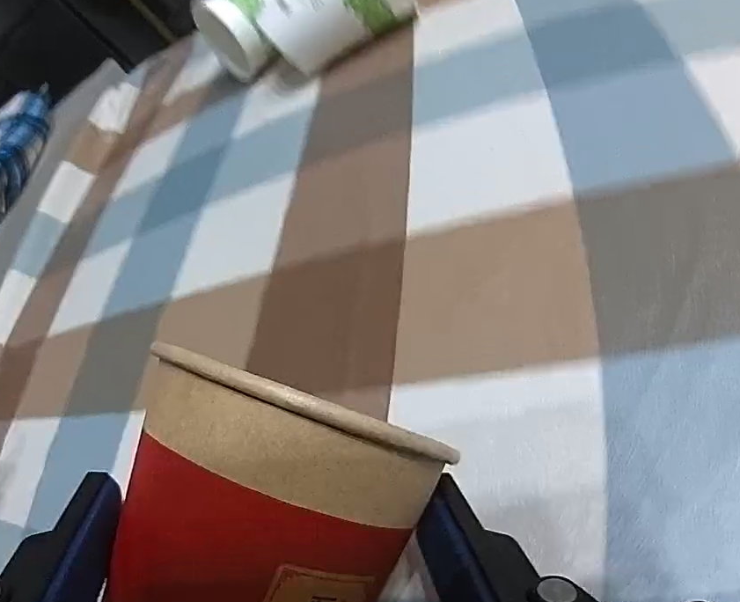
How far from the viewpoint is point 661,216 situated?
5.97 inches

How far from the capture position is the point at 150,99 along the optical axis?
0.484 meters

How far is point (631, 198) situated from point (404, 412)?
101mm

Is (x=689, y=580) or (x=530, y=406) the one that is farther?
(x=530, y=406)

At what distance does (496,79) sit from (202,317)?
0.563 ft

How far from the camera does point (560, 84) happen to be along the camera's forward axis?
8.15 inches

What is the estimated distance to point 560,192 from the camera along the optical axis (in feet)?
0.580

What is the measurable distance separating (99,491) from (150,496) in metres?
0.016

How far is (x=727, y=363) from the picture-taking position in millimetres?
119

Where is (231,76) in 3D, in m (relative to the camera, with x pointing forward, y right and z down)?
(0.398, -0.104, -0.181)

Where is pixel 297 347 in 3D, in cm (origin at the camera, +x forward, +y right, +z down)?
(19.4, -2.6, 1.7)

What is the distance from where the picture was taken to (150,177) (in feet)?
1.179

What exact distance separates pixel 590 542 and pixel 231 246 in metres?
0.202

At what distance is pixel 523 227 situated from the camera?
0.176 m

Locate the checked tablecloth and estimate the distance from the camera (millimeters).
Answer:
(651,187), 159 millimeters

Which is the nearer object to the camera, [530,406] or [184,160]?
[530,406]

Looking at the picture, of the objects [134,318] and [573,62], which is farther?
[134,318]

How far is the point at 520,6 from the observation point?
0.256 meters
